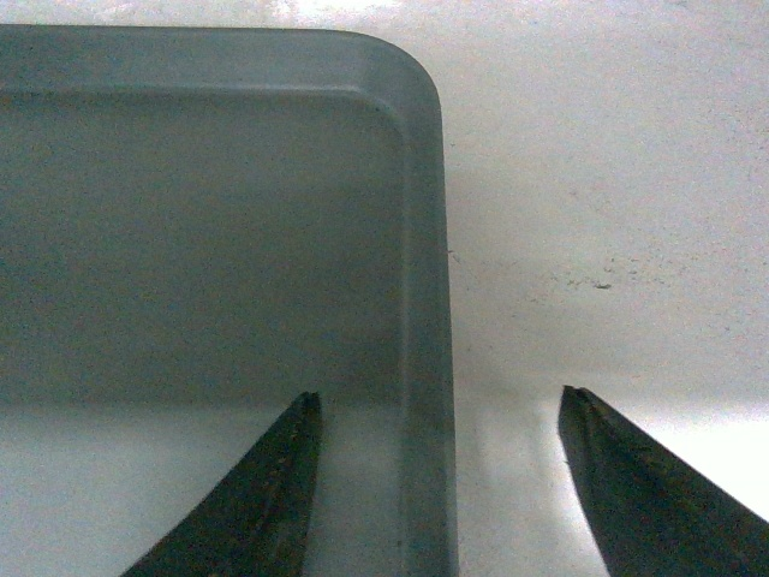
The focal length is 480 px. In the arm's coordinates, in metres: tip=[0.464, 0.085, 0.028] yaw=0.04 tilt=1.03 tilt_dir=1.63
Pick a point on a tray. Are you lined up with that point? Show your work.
Tray: pixel (222, 216)
Spot straight below the gripper: (436, 407)
Gap right in the picture ≈ -0.058 m
Gap up in the picture ≈ 0.054 m
Picture right, in the arm's axes = (cos(yaw), sin(yaw)) = (cos(0.04), sin(0.04)) = (0.999, 0.040)
Picture up, in the arm's axes = (-sin(yaw), cos(yaw)) = (-0.040, 0.999)
Move = gap right × picture right + gap up × picture up = -0.058 × (0.999, 0.040) + 0.054 × (-0.040, 0.999) = (-0.060, 0.052) m
Target = tip + move = (0.464, 0.085) + (-0.060, 0.052) = (0.404, 0.137) m
Length of the move = √((-0.060)² + 0.052²) = 0.079 m
Lined up (within 0.02 m)? 0.079 ≥ 0.02, so no
